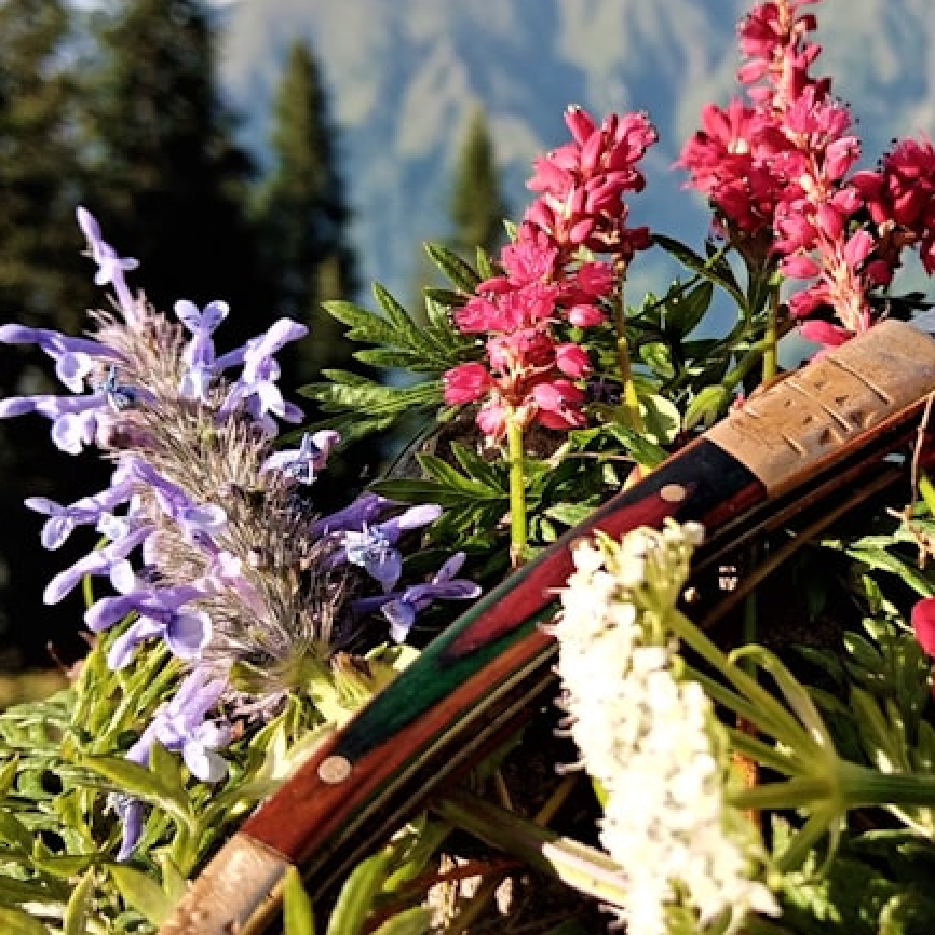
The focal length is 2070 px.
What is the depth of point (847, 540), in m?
0.269
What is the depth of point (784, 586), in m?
0.270
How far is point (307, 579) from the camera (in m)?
0.261
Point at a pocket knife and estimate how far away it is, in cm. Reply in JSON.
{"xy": [510, 622], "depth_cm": 23.3}
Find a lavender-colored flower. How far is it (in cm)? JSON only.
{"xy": [210, 519], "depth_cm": 25.4}
